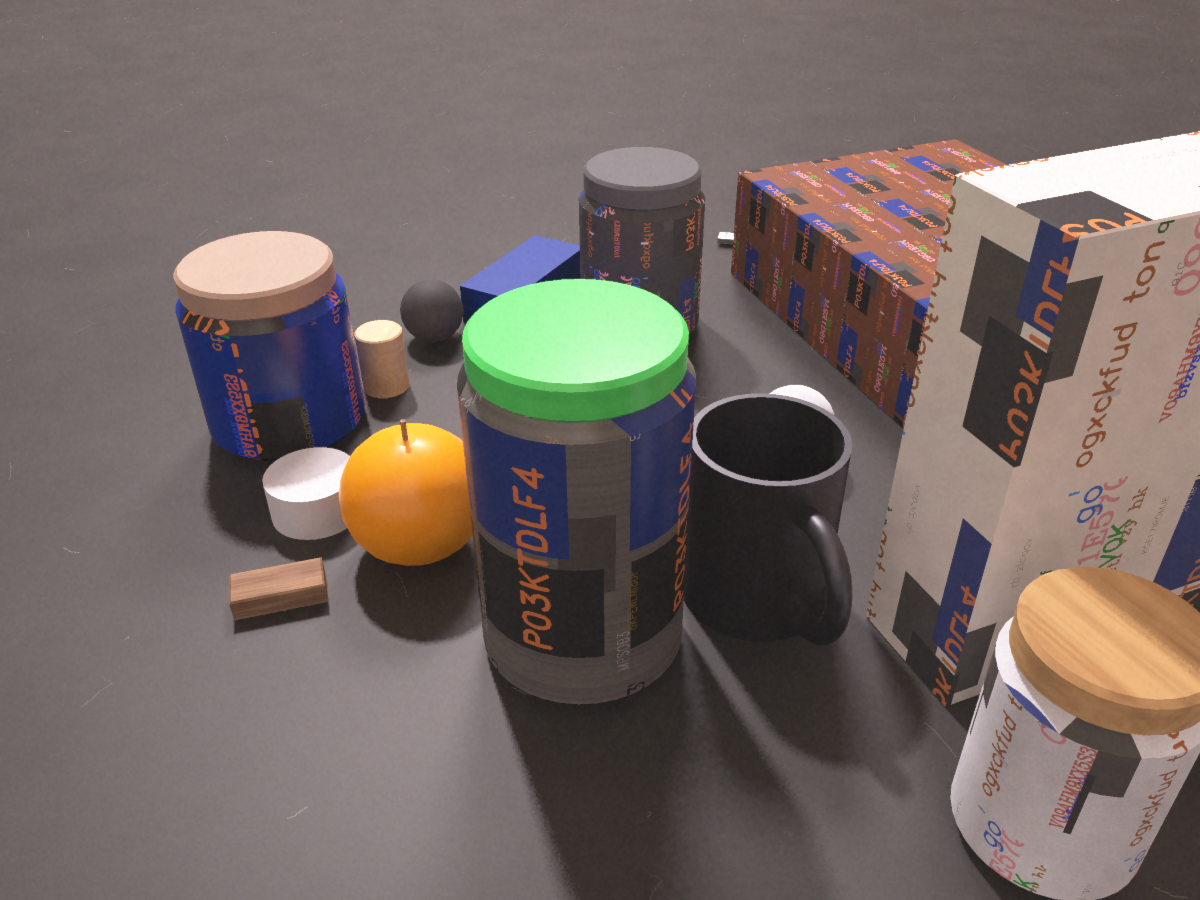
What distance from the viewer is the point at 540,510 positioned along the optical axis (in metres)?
0.348

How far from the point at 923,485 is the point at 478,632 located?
19.7 centimetres

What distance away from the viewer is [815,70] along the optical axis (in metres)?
1.159

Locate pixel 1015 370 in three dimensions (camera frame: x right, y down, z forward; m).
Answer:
(0.134, -0.026, 0.327)

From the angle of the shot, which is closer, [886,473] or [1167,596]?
[1167,596]

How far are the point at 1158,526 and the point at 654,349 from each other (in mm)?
216

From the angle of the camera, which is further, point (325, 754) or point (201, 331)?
point (201, 331)

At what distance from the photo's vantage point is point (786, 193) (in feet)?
2.147

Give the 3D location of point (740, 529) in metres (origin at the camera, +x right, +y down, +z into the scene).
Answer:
(0.056, 0.032, 0.405)

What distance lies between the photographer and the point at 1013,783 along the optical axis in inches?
12.65

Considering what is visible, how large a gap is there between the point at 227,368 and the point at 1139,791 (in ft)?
1.409

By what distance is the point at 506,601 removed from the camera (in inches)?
15.15

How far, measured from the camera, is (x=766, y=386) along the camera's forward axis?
60.7cm

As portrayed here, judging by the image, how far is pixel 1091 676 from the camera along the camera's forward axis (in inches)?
11.44

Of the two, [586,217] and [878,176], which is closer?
[586,217]

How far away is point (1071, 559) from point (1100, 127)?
30.24 inches

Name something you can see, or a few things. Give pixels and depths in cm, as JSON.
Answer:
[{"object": "mug", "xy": [768, 522], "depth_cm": 40.0}]

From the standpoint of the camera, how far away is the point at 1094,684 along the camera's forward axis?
288 millimetres
